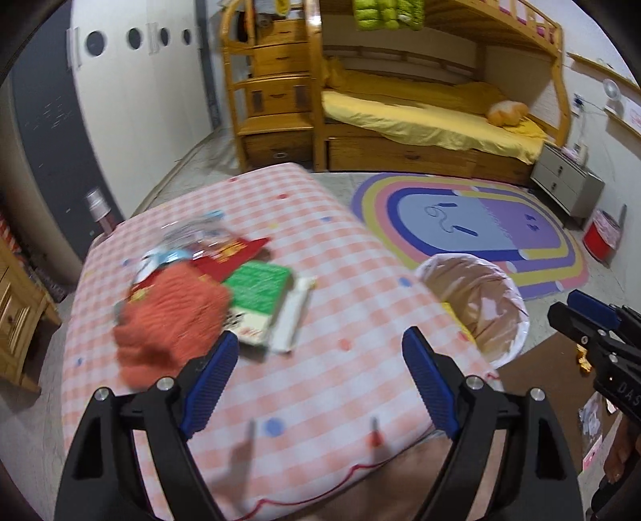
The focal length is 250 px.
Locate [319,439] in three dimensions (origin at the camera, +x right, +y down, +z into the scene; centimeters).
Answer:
(0.0, 12.0, 14.7)

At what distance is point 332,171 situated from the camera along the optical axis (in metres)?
1.312

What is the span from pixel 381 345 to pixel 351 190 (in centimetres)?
108.0

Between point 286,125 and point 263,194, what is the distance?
1071 mm

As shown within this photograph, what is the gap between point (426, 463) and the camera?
0.413ft

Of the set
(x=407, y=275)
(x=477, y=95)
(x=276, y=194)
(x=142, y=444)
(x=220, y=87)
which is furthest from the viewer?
(x=220, y=87)

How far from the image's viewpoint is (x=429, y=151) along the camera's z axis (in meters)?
1.190

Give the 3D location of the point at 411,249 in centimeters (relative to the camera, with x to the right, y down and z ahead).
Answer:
(34.2, -8.0, 88.0)

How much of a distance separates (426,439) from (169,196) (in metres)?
1.637

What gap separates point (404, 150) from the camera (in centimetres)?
119.8

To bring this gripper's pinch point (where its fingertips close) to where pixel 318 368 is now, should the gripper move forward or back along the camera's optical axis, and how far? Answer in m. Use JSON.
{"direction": "forward", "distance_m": 0.054}

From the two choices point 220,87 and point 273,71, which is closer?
point 273,71

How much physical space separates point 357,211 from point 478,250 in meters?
0.547

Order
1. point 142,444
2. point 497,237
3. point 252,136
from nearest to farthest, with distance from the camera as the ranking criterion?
point 142,444, point 497,237, point 252,136

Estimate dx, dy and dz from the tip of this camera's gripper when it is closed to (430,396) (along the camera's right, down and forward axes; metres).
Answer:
(0.041, 0.011, -0.054)

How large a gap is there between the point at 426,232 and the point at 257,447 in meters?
0.981

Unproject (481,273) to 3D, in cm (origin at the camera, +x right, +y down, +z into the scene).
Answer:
(35.6, 0.6, 46.0)

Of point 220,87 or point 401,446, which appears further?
point 220,87

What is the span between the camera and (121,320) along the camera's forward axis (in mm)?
171

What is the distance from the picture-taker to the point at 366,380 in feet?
0.577

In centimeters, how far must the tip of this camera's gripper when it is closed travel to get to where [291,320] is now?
8.3

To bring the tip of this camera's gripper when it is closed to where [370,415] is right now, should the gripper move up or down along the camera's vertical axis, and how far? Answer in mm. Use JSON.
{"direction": "down", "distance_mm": 71}

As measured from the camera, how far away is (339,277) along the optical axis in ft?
0.817

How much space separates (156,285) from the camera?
16.6 centimetres

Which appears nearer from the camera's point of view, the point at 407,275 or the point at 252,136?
the point at 407,275

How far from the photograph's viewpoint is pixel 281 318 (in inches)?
8.10

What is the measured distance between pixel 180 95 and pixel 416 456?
7.305 feet
